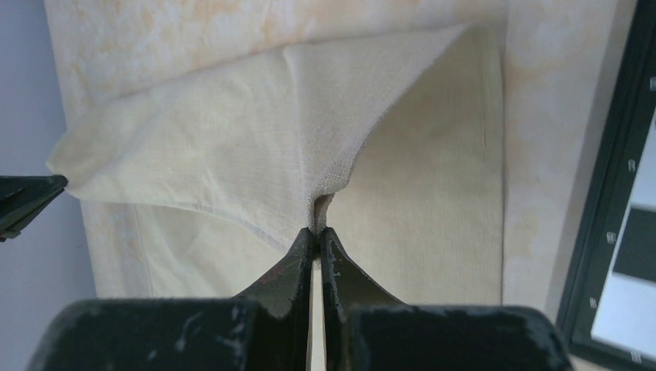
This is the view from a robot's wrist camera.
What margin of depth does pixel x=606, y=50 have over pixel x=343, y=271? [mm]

around 68 mm

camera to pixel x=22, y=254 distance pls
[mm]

around 620 mm

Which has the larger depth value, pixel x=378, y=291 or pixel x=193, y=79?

pixel x=193, y=79

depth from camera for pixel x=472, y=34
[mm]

around 196 mm

